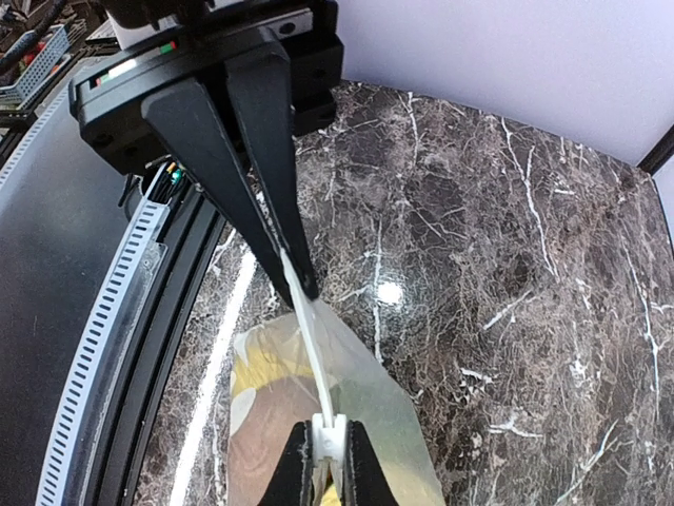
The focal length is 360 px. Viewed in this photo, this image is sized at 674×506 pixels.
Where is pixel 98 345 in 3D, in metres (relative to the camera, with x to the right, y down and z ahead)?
(-0.263, 0.105, 0.349)

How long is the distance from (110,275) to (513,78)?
2.156 feet

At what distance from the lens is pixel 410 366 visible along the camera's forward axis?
13.95 inches

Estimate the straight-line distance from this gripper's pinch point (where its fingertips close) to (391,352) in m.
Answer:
0.279

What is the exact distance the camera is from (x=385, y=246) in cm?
41.5

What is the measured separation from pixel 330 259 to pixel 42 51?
1065 mm

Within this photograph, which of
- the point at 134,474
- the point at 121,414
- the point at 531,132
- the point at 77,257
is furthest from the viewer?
the point at 531,132

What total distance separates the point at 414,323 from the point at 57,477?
45.0cm

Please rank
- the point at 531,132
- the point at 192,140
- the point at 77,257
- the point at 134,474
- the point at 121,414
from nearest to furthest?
1. the point at 192,140
2. the point at 134,474
3. the point at 121,414
4. the point at 77,257
5. the point at 531,132

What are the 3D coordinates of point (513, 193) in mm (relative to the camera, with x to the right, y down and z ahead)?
(260, -84, 455)

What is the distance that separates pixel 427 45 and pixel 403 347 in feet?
1.475

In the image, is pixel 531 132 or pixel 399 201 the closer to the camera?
pixel 399 201

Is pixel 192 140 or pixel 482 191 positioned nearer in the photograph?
pixel 192 140

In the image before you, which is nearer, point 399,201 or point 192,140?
point 192,140

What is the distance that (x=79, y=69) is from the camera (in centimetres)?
58.6

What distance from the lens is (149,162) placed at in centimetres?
13.7

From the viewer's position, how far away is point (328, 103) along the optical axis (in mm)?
147

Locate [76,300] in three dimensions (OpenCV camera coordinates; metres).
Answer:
(-0.311, 0.058, 0.370)

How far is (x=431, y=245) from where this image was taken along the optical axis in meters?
0.416

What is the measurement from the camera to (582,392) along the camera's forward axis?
13.14 inches

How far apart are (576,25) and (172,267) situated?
2.193 feet

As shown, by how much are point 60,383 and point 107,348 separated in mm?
82

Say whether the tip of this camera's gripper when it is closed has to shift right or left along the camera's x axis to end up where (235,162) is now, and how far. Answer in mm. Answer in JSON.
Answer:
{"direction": "left", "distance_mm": 27}

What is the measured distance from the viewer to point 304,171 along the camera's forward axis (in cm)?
46.0

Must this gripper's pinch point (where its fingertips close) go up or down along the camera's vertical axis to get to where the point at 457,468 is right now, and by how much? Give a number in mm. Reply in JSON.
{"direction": "down", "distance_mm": 165}

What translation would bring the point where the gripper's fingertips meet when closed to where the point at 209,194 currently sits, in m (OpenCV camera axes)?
(-0.034, -0.069, 0.006)

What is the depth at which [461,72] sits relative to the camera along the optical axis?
0.508 metres
